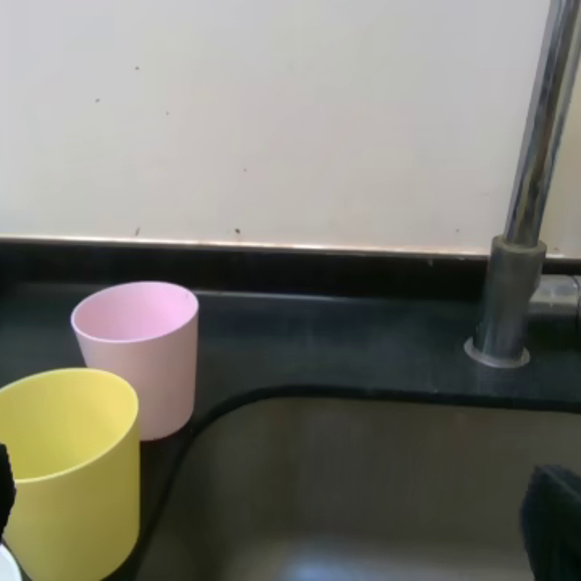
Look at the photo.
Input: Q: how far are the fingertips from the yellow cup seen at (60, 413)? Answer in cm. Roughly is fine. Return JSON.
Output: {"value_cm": 20}
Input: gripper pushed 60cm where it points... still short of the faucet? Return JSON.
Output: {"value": false}
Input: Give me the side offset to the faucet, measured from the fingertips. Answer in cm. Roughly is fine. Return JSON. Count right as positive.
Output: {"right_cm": 18}
